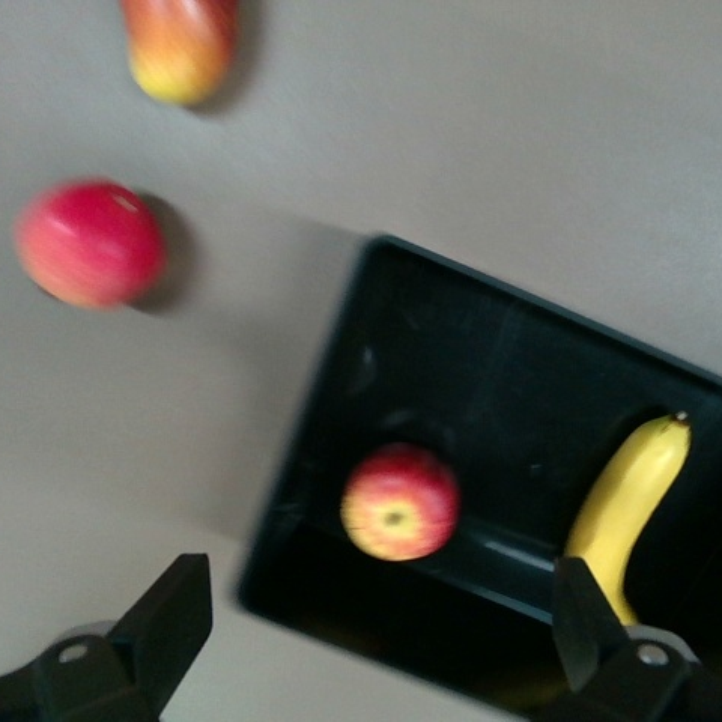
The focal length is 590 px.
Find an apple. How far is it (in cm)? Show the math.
Pixel: (400, 503)
Opposite edges: (342, 503), (459, 503)
Span in the image = 459 - 342 = 117 px
Actual span ~ 7.5 cm
Distance from the camera = focal length * actual span / span in the image = 590 * 7.5 / 117 = 37.8 cm
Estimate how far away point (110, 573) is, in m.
0.469
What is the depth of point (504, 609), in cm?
44.5
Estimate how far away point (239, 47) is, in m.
0.362
